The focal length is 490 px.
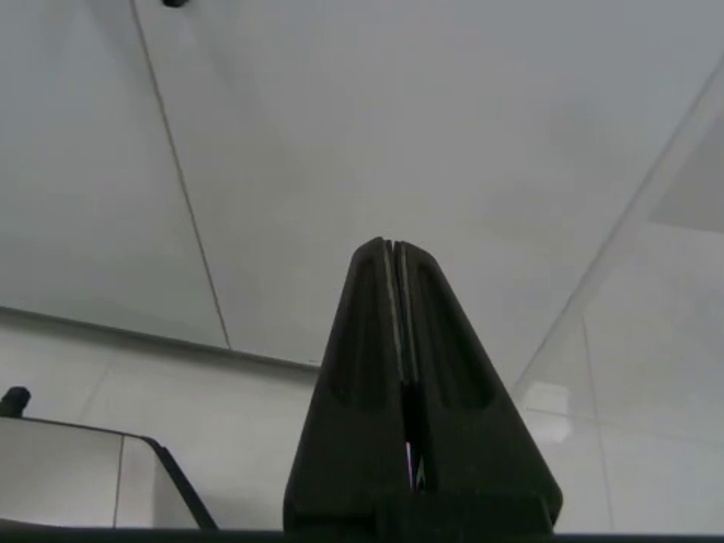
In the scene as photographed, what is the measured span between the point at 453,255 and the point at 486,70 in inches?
7.41

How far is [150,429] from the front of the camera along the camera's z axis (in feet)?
2.309

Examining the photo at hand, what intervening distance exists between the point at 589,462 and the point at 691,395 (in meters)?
0.236

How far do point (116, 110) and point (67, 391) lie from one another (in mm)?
501

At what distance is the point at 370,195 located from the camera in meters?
0.444

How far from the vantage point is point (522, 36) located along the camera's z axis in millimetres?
326

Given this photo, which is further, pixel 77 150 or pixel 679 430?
pixel 679 430

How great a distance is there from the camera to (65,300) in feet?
2.157

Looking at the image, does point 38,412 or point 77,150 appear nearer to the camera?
point 77,150

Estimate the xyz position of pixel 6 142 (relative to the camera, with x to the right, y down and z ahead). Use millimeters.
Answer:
(-336, -122, 460)

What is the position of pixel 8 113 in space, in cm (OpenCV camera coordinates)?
(-31.7, -14.1, 43.6)

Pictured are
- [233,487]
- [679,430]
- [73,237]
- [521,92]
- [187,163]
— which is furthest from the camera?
[679,430]

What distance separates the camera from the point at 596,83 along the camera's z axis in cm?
34.1

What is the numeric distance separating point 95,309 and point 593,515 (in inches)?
29.17

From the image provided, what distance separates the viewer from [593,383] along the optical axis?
0.837 meters

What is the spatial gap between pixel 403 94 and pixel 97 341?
0.667 metres

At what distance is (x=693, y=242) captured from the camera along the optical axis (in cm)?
109.8

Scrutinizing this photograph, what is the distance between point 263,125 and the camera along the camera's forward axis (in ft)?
1.333

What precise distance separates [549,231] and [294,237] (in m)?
0.242

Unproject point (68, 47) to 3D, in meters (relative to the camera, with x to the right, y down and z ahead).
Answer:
(-0.228, -0.174, 0.379)

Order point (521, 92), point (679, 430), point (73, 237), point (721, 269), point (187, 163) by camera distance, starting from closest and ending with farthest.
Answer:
point (521, 92) < point (187, 163) < point (73, 237) < point (679, 430) < point (721, 269)

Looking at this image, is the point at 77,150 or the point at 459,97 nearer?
the point at 459,97

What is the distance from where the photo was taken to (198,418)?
71.5 cm
